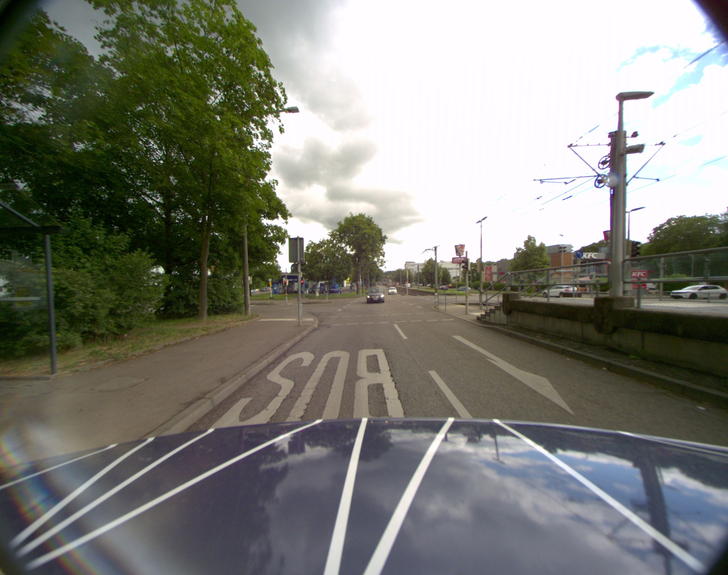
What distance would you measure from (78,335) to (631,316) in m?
11.0

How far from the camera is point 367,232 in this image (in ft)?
136

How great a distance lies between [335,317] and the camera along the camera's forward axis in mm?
14756

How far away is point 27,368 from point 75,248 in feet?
11.6

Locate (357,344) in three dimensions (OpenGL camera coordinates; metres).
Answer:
(-0.25, -1.62, -7.67)

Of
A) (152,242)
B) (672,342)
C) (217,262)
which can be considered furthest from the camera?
(152,242)

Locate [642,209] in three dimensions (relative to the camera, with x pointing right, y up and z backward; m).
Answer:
(13.72, 4.01, -12.67)

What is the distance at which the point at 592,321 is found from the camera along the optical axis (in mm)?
5126

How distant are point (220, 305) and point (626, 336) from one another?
49.5ft

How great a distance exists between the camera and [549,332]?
6.46 meters

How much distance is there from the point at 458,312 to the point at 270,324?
9.93 metres

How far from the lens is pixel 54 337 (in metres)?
5.12

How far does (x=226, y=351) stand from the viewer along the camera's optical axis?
6.56 metres

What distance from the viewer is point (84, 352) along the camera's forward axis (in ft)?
18.9

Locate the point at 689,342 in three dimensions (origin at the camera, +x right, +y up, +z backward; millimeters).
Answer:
(4477, -711, -3525)

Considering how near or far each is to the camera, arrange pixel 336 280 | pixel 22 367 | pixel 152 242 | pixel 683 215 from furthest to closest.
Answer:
pixel 683 215 → pixel 336 280 → pixel 152 242 → pixel 22 367

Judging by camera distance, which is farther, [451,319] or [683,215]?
[683,215]

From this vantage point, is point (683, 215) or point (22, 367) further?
point (683, 215)

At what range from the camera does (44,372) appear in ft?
13.6

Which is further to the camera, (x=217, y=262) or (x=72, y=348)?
(x=217, y=262)

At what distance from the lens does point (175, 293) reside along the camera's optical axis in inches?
469

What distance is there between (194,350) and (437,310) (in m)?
12.6

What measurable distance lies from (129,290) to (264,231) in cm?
973
